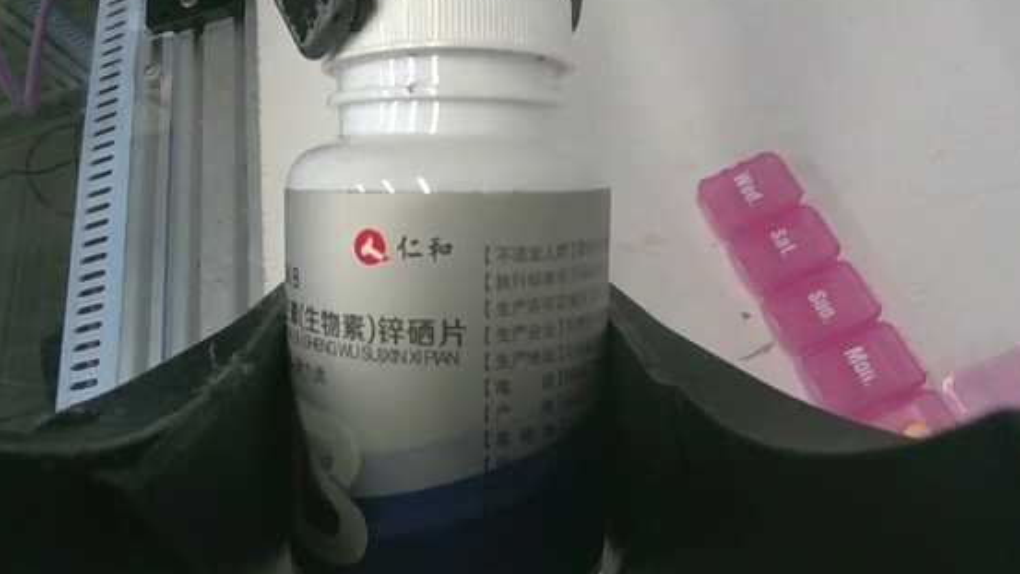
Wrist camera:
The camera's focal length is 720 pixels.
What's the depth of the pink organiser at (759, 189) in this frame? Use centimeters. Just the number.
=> 31.7
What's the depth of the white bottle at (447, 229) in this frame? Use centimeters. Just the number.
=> 9.1
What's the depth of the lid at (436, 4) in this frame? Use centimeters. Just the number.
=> 9.7
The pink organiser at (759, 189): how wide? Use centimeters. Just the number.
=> 2.7
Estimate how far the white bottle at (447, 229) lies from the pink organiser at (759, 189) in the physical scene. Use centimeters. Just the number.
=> 26.3
